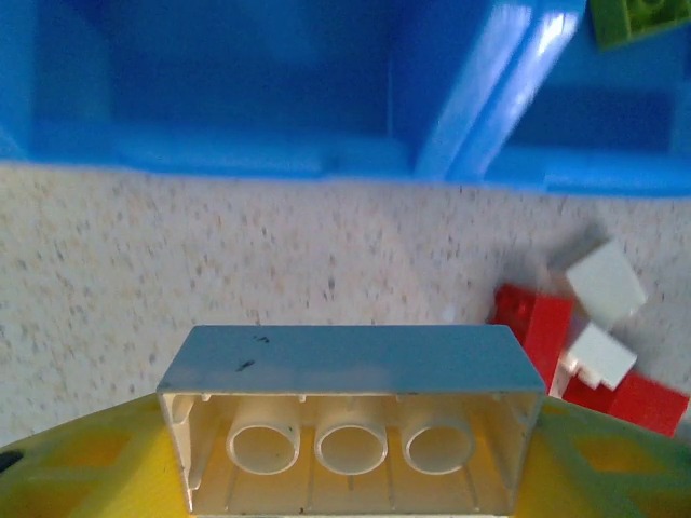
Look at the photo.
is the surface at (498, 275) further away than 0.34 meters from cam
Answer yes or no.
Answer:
No.
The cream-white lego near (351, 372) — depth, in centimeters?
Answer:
7.4 centimeters.
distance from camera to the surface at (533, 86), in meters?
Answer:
0.112 meters.
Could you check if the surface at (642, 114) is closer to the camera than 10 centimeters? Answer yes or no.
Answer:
No.
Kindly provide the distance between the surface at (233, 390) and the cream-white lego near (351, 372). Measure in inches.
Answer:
0.8 inches.
